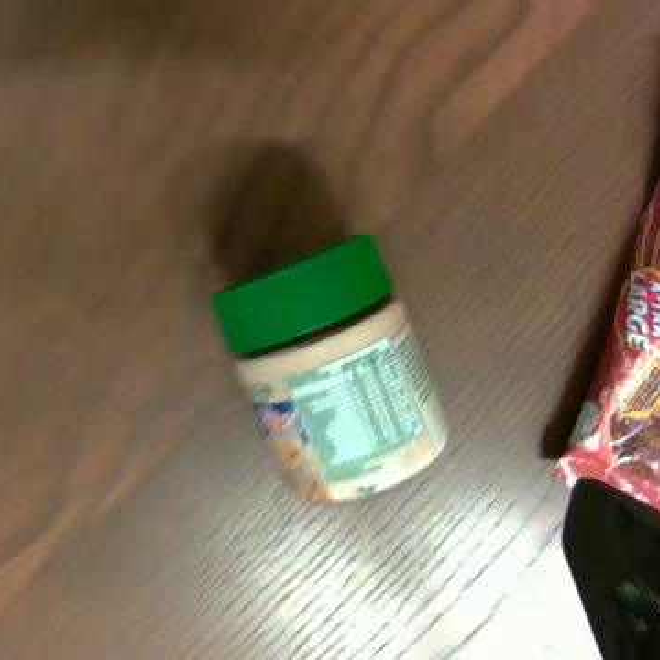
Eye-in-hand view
Q: Is the jar at a distance of less than 6.4 cm from the tips of the gripper fingers? (yes/no)
A: No.
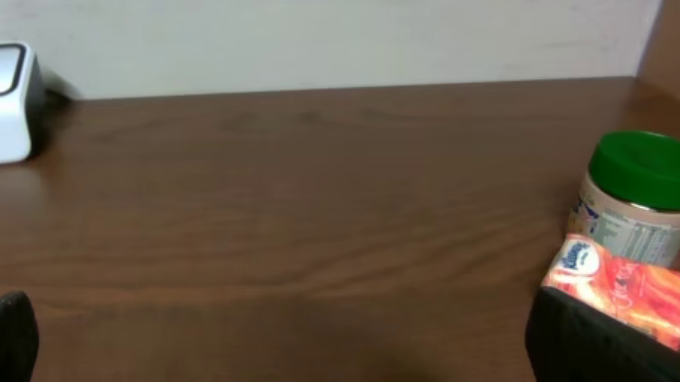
Q: Is the jar at a distance of less than 76 cm from the tips of the gripper fingers? (yes/no)
A: Yes.
